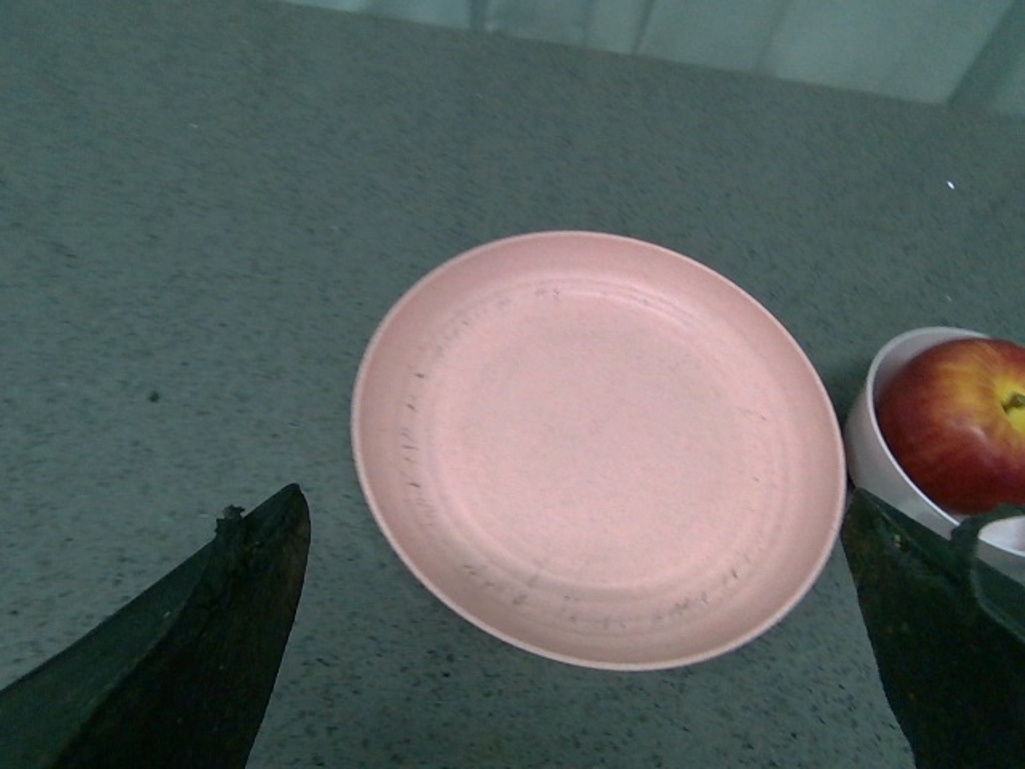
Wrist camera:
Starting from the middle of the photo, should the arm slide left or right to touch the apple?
Right

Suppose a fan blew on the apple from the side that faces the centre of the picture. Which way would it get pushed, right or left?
Right

